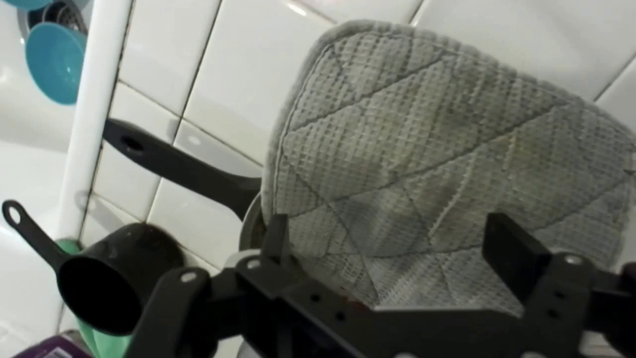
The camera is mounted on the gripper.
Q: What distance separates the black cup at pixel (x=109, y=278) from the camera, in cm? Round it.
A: 31 centimeters
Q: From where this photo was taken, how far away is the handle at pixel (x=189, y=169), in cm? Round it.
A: 23 centimeters
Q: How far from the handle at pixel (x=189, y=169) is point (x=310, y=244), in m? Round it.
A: 0.09 meters
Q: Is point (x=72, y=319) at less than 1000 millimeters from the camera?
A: Yes
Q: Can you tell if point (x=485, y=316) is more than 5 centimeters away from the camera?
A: Yes
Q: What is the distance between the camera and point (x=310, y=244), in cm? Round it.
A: 22 centimeters
